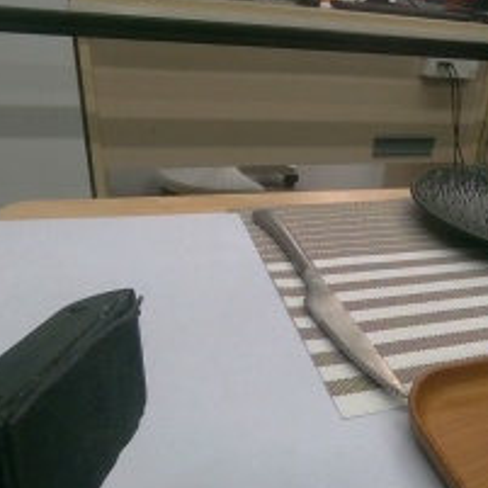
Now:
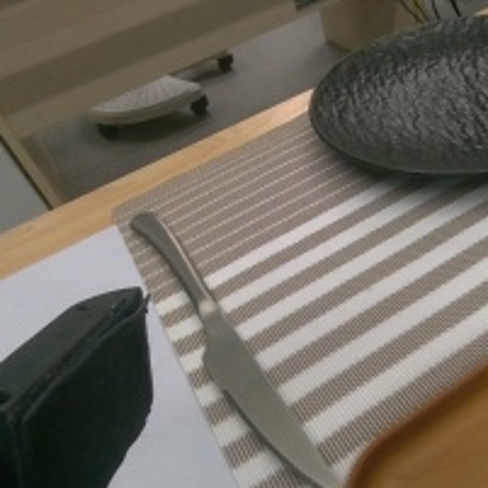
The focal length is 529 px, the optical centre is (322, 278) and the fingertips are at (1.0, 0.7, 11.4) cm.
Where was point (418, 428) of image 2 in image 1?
[471, 375]
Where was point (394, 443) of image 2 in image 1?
[453, 376]
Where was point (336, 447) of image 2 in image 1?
[403, 376]
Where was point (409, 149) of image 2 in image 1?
[482, 231]
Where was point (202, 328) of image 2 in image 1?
[304, 286]
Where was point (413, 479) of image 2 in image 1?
[460, 405]
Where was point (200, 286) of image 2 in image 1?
[306, 263]
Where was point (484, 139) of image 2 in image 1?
out of view
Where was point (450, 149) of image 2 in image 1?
out of view
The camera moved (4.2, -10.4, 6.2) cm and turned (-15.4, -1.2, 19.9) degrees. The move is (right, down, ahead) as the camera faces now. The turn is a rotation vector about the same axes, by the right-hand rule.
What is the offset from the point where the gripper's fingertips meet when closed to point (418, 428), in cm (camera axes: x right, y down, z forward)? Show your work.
Same point in image 1: (471, 375)
Lens distortion: small
Without the rotation = (471, 375) rotated by (15.4, 1.2, -19.9) degrees = (483, 176)
Disparity in y = 176 − 428 = -252 px
Pixels from centre = 176 − 278 = -102 px
Depth = (focal length × move down − pixels from centre × move ahead) / disparity = (529 × (-10.4) − (-102) × 6.2) / (-252) = (-5501.6 − (-632.4)) / (-252) = -4869.2 / (-252) = 19.3 cm
Right of the camera = (x − centre x) × depth / focal length = (418 − 322) × 19.3 / 529 = 3.5 cm
Down from the camera = (y − centre y) × depth / focal length = (428 − 278) × 19.3 / 529 = 5.5 cm
From the fingertips = (right, down, depth) − fingertips = (3.5, 5.5, 19.3) − (1.0, 0.7, 11.4) = (2.5, 4.8, 7.9) cm
Between the fingers? no
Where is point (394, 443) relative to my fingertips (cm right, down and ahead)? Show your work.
Same point in image 1: (453, 376)
Lens distortion: small
Without the rotation = (453, 376) rotated by (15.4, 1.2, -19.9) degrees = (466, 183)
Disparity in y = 183 − 443 = -260 px
Pixels from centre = 183 − 278 = -95 px
Depth = (focal length × move down − pixels from centre × move ahead) / disparity = (529 × (-10.4) − (-95) × 6.2) / (-260) = (-5501.6 − (-589)) / (-260) = -4912.6 / (-260) = 18.9 cm
Right of the camera = (x − centre x) × depth / focal length = (394 − 322) × 18.9 / 529 = 2.6 cm
Down from the camera = (y − centre y) × depth / focal length = (443 − 278) × 18.9 / 529 = 5.9 cm
From the fingertips = (right, down, depth) − fingertips = (2.6, 5.9, 18.9) − (1.0, 0.7, 11.4) = (1.6, 5.2, 7.5) cm
Between the fingers? no
